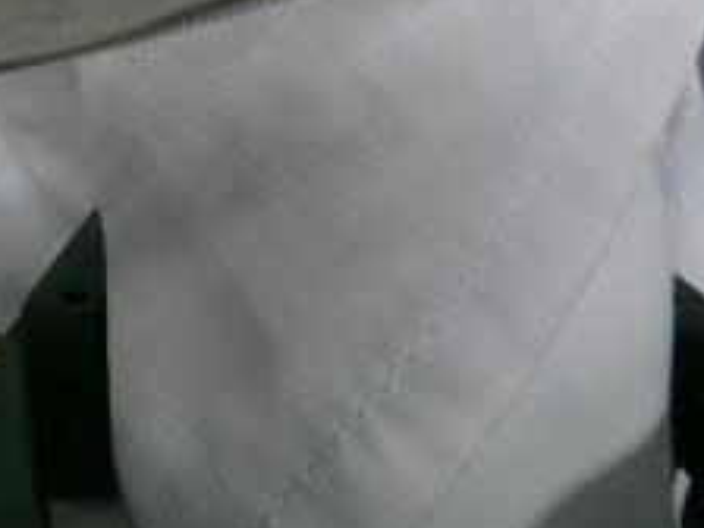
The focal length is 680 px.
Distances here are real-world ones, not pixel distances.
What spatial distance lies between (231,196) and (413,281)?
19 mm

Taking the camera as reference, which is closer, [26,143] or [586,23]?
[586,23]

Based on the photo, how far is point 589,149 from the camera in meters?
0.062

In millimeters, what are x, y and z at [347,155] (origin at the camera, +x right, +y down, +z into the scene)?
(-1, -10, 63)

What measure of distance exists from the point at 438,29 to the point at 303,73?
1.3 cm

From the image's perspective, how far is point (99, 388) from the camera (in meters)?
0.071

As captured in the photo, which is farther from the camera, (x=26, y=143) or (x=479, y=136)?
(x=26, y=143)

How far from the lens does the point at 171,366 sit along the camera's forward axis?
0.222 ft

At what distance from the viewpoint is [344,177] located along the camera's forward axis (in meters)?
0.063

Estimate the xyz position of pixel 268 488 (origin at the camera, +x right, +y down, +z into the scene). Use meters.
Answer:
(-0.008, 0.020, 0.061)

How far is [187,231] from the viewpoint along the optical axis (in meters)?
0.067

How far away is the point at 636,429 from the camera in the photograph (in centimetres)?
6.5

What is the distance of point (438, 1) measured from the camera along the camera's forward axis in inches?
2.41

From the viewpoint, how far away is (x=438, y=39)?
0.061m

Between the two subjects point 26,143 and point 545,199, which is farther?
point 26,143

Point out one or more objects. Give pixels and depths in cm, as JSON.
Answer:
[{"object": "white garment", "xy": [385, 180], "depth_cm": 6.3}]
